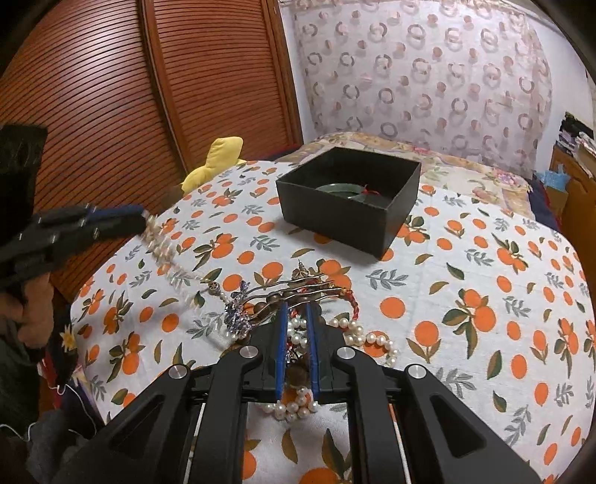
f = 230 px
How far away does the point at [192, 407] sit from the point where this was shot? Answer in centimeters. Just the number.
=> 6.1
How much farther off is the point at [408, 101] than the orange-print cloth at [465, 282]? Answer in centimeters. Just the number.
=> 128.5
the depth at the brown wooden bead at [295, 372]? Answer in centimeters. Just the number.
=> 14.1
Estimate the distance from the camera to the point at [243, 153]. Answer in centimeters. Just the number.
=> 103.4
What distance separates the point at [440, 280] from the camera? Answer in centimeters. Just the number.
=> 18.1
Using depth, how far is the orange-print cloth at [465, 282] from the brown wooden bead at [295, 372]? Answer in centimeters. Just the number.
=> 17.0
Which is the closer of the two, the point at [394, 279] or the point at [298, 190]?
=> point at [394, 279]
